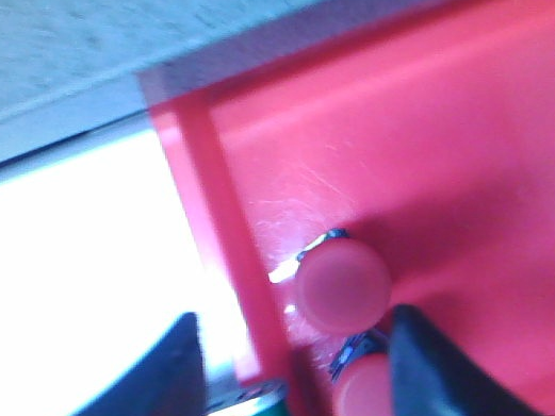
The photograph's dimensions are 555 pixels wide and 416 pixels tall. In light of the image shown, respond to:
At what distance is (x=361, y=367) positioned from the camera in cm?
20.0

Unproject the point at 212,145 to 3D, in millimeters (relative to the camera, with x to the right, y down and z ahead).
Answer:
(-34, -33, 275)

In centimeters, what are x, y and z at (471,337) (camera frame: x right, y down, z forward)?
(9.8, 6.5, 26.3)

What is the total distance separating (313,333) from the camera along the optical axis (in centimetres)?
27.3

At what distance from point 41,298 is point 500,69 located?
27.4cm

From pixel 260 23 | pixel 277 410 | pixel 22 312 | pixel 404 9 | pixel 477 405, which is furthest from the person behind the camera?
pixel 22 312

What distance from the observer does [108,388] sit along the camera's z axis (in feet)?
0.268

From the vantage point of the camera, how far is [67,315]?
0.966 ft

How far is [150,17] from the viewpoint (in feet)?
0.632

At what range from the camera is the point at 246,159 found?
0.282 metres

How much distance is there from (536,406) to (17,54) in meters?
0.279

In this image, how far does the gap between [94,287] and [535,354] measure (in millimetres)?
232

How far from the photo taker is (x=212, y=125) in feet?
0.921

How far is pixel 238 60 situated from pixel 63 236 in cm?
15.1

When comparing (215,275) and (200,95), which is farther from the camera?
(200,95)

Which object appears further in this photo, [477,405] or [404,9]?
[404,9]

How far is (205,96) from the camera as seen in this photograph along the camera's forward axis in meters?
0.278

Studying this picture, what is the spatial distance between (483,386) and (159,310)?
230 millimetres

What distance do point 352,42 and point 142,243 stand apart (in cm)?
15.6

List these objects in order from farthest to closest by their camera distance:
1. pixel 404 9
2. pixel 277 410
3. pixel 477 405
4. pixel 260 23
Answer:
pixel 404 9 > pixel 277 410 > pixel 260 23 > pixel 477 405

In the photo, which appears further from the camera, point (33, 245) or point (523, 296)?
point (33, 245)

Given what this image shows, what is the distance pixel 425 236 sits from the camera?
0.268m

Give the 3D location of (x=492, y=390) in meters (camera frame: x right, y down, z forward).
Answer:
(0.033, 0.028, 0.079)
